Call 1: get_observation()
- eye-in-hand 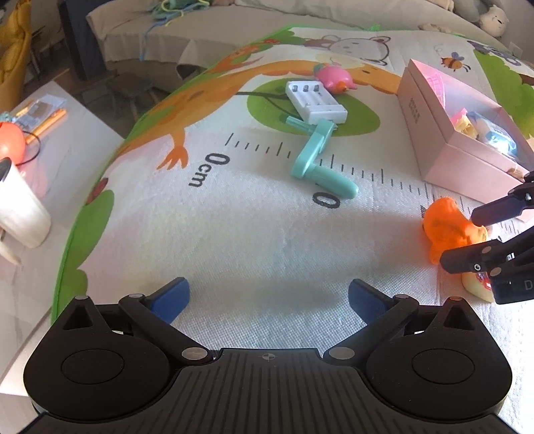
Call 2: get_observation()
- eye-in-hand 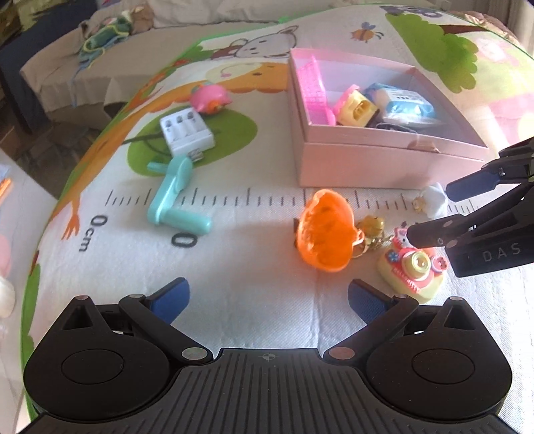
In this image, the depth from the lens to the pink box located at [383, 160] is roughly 20 cm.
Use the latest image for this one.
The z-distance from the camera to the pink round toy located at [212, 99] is 28 cm.
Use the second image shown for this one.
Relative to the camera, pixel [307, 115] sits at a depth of 18 cm.
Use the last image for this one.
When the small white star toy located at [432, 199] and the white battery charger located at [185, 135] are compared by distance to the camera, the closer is the small white star toy.
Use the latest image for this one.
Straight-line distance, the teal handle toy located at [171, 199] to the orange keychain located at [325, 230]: 13 cm.
